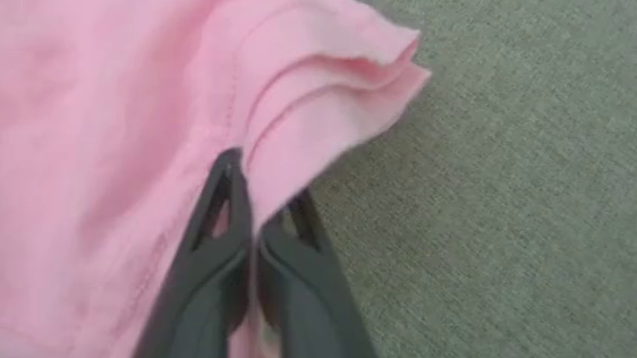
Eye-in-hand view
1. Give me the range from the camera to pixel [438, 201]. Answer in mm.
around 201 millimeters
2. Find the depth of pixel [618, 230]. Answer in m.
around 0.218 meters
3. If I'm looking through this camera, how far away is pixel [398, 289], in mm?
around 187 millimeters
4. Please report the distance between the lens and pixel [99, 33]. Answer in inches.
around 6.0 inches
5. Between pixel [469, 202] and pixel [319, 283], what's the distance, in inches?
around 5.5 inches
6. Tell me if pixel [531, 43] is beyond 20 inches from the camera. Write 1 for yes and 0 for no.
0
